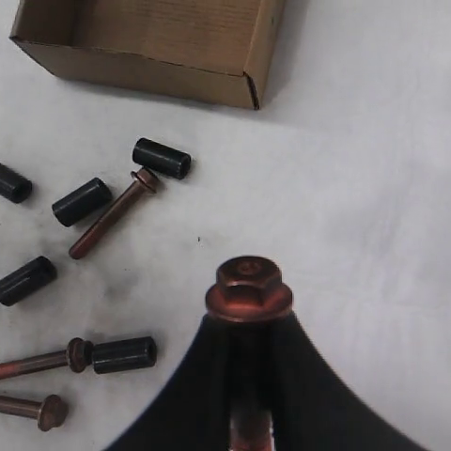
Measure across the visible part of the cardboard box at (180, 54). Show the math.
True span ≈ 14.9 cm
Opposite edges: (27, 54), (272, 54)
Apparent span = 272 − 27 = 245 px
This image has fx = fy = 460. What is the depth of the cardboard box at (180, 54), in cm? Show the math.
Distance from the camera = focal length × true span ÷ apparent span = 460 × 14.9 ÷ 245 = 28.0 cm
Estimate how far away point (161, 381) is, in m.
0.28
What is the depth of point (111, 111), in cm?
30.6
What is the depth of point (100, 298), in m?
0.29
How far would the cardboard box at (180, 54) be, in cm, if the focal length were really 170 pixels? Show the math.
Distance from the camera = focal length × true span ÷ apparent span = 170 × 14.9 ÷ 245 = 10.3 cm
